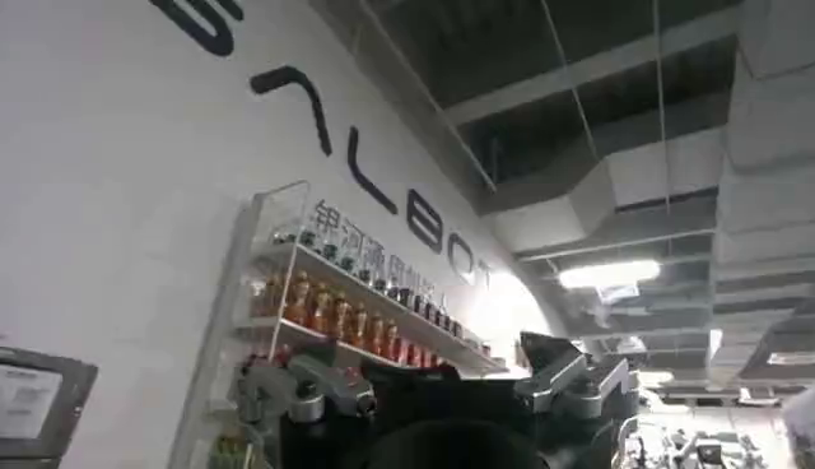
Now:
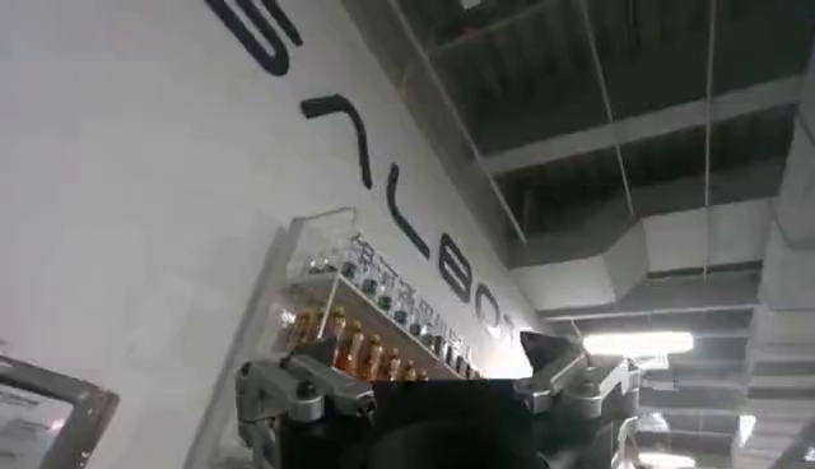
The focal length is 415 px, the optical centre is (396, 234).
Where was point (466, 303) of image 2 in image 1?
[438, 254]
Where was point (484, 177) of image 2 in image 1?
[447, 129]
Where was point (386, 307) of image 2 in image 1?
[349, 268]
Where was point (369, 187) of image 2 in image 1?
[329, 154]
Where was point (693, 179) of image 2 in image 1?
[651, 111]
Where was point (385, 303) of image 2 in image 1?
[347, 264]
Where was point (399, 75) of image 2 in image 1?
[347, 31]
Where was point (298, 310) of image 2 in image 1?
[267, 277]
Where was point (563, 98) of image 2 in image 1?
[518, 41]
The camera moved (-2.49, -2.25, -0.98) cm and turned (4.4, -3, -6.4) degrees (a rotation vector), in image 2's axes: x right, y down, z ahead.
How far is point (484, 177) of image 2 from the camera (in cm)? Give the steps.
In image 1: (447, 129)
Lens distortion: small
With the camera's turn undone = (447, 129) rotated by (-4.4, 3, 6.4) degrees = (478, 169)
Parallax in y = 169 - 177 = -8 px, too small to triangulate
Estimated depth: about 152.1 cm
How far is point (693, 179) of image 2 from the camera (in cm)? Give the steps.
In image 1: (651, 111)
Lens distortion: small
With the camera's turn undone = (651, 111) rotated by (-4.4, 3, 6.4) degrees = (688, 172)
Parallax in y = 172 - 179 = -7 px, too small to triangulate
Estimated depth: about 141.5 cm
